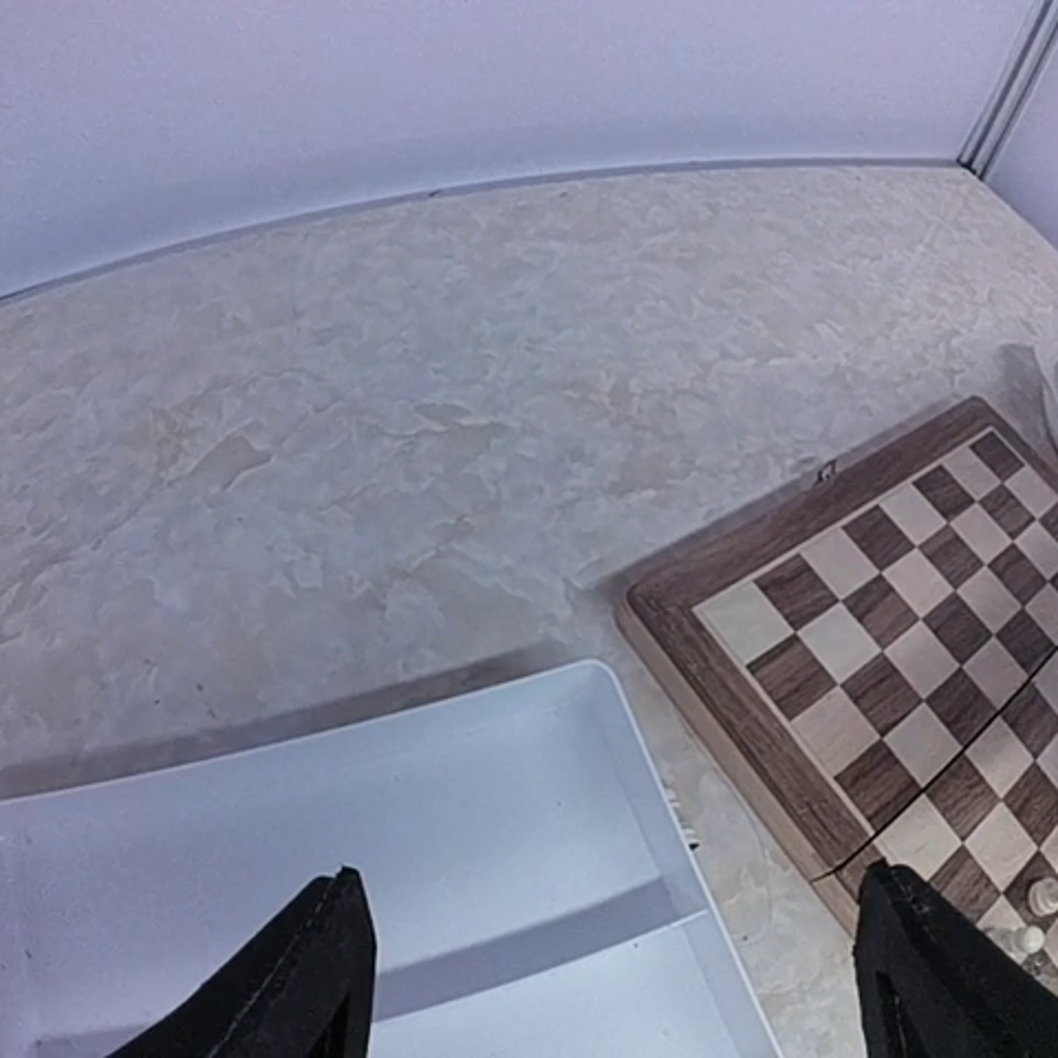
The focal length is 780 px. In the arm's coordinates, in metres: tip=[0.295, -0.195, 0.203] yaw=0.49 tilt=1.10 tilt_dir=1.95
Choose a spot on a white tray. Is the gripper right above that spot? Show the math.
White tray: at (547, 924)
Where the gripper would land: (506, 983)
Gap right in the image ≈ 0.014 m
Gap up in the image ≈ 0.023 m
Image right, in the arm's axes = (cos(yaw), sin(yaw)) = (cos(0.49), sin(0.49)) = (0.882, 0.471)
Image up, in the arm's axes = (-sin(yaw), cos(yaw)) = (-0.471, 0.882)
Move = gap right × image right + gap up × image up = 0.014 × (0.882, 0.471) + 0.023 × (-0.471, 0.882) = (0.002, 0.027) m
Goal = tip + move = (0.295, -0.195) + (0.002, 0.027) = (0.297, -0.168) m
Length of the move = √(0.002² + 0.027²) = 0.027 m
Lined up (within 0.02 m)? 0.027 ≥ 0.02, so no
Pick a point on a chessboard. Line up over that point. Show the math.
Chessboard: at (924, 660)
Where the gripper would land: (506, 983)
Gap right in the image ≈ 0.182 m
Gap up in the image ≈ 0.131 m
Image right, in the arm's axes = (cos(yaw), sin(yaw)) = (cos(0.49), sin(0.49)) = (0.882, 0.471)
Image up, in the arm's axes = (-sin(yaw), cos(yaw)) = (-0.471, 0.882)
Move = gap right × image right + gap up × image up = 0.182 × (0.882, 0.471) + 0.131 × (-0.471, 0.882) = (0.099, 0.201) m
Goal = tip + move = (0.295, -0.195) + (0.099, 0.201) = (0.394, 0.006) m
Length of the move = √(0.099² + 0.201²) = 0.224 m
Lined up before the move (within 0.02 m)? 0.224 ≥ 0.02, so no
